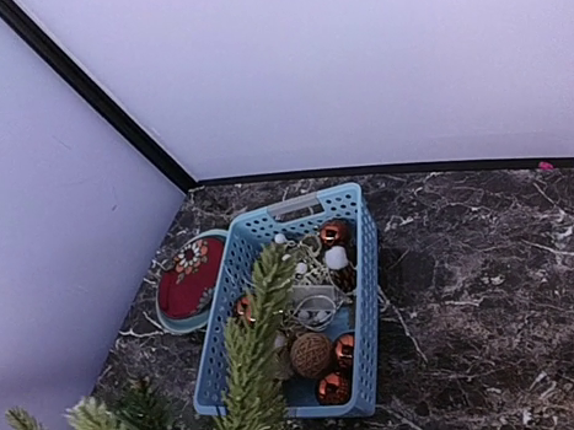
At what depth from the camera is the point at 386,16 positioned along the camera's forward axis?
1.485ft

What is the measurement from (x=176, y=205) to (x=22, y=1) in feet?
1.850

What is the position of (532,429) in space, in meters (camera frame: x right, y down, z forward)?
(0.245, 0.209, 0.329)

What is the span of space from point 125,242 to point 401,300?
59.4 centimetres

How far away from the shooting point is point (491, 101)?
491 mm

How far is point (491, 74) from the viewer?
45.8 cm

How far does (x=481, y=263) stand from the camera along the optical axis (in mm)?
471

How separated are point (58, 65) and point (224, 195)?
42.6 centimetres

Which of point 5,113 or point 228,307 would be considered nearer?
point 228,307

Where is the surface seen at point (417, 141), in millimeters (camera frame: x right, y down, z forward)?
(196, -111, 609)

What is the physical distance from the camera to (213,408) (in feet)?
1.471

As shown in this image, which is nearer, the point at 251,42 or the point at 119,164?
the point at 251,42

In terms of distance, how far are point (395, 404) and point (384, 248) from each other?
21.4cm

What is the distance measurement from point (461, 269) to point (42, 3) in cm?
79.3

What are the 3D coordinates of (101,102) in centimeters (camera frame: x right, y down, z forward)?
(-37.3, -23.0, 77.5)

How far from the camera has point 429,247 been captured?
524 mm

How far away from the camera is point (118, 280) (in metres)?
0.826

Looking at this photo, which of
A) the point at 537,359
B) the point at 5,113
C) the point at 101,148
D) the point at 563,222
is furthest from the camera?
the point at 101,148

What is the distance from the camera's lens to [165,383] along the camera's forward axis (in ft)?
2.035

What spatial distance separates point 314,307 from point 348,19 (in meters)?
0.366

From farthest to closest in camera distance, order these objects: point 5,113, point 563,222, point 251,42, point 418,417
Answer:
point 5,113 → point 251,42 → point 563,222 → point 418,417

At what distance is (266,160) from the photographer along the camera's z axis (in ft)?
2.612

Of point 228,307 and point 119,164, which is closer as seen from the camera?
point 228,307
